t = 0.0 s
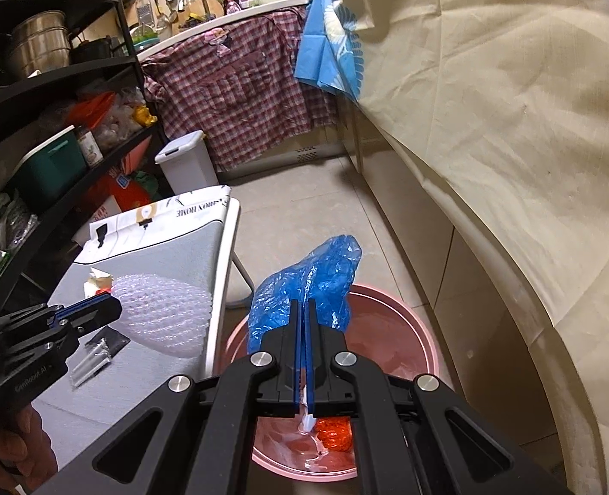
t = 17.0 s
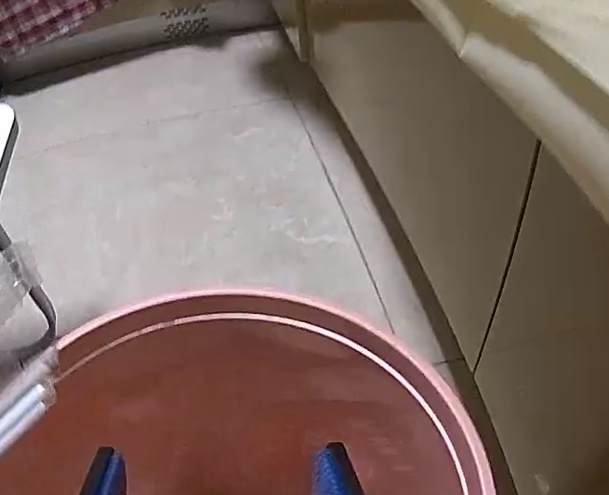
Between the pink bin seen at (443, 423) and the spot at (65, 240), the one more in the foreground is the pink bin seen at (443, 423).
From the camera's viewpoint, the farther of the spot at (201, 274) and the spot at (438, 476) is the spot at (201, 274).
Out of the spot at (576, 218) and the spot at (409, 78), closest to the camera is the spot at (576, 218).
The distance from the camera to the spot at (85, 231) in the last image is 30.8 in.
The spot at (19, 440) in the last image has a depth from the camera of 10.1 in.
